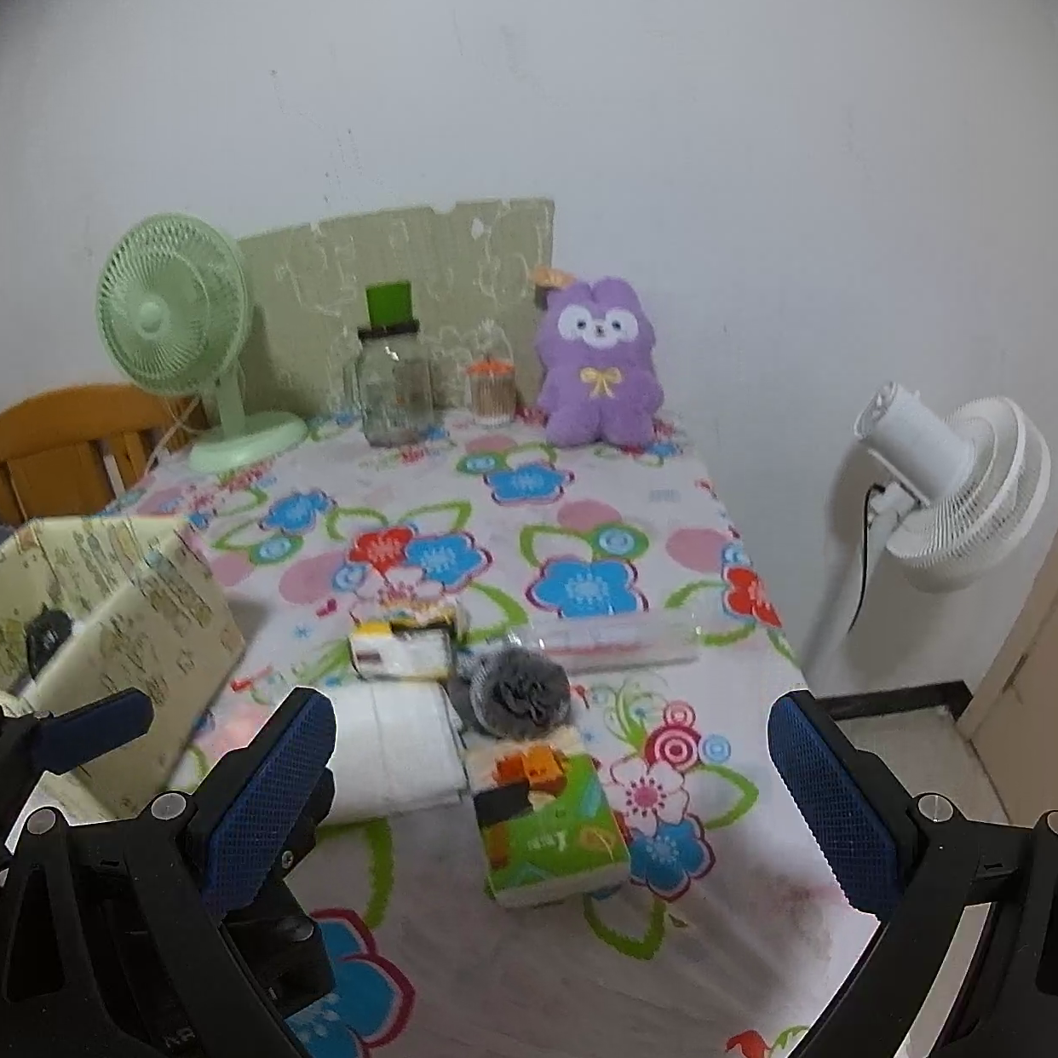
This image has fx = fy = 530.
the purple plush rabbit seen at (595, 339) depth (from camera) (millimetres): 547
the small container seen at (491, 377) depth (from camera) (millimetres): 588
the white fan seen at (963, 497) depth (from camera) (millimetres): 493
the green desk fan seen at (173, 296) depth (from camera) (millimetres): 397
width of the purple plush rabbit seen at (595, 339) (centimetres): 12.1
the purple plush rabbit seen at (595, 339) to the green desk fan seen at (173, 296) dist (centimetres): 46.8
